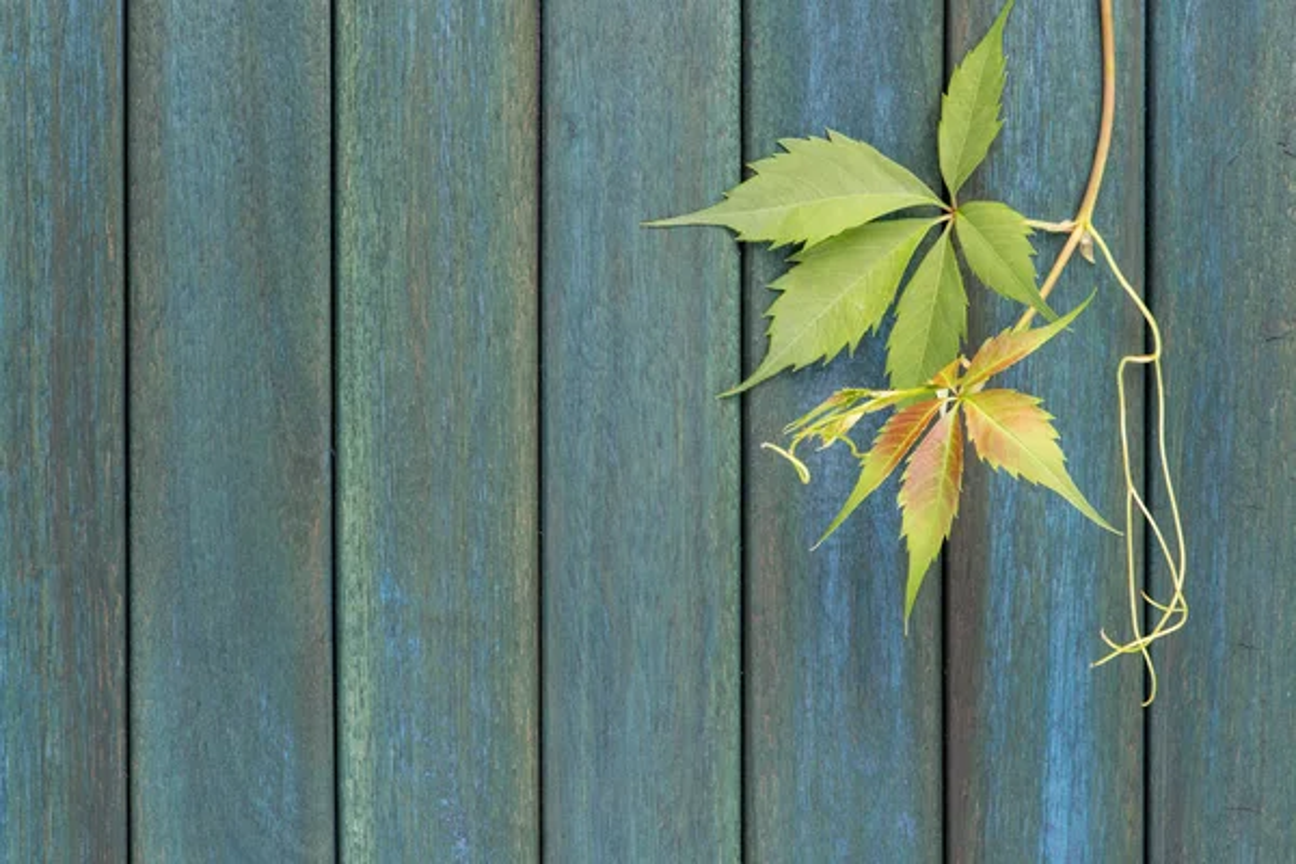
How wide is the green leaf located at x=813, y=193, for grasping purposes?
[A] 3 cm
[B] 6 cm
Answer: A
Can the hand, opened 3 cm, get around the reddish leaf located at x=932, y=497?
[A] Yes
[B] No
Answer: A
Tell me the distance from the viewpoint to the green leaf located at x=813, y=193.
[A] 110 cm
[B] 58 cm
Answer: B
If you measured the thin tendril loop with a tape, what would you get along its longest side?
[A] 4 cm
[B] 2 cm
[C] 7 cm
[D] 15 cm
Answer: D
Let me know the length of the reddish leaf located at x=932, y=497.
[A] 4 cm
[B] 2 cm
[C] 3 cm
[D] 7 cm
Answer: D
